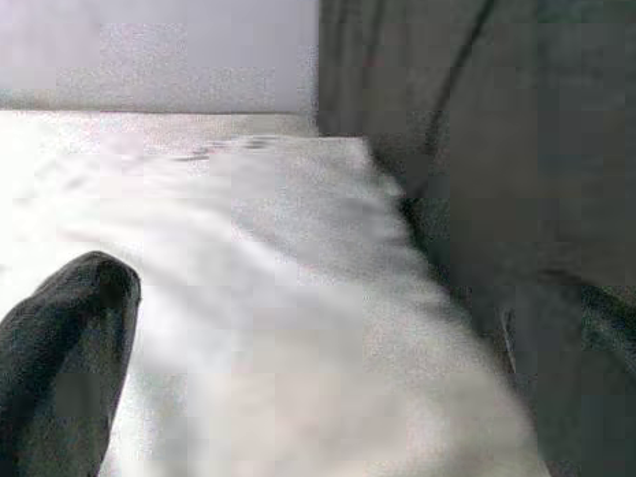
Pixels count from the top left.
Tell me the distance from the viewpoint to the pillow @ (x=289, y=345). 22.4 cm.
what depth is pixel (x=401, y=30) at 51.8 cm.
distance from camera to pixel (x=174, y=388)? 20.4 cm.
Quick one: depth of pixel (x=586, y=127)? 22.6 cm.
What distance is pixel (x=502, y=28) from the camera at? 30.2 cm.
Distance from pixel (x=586, y=127) to the pillow @ (x=289, y=345)? 14.4 cm.
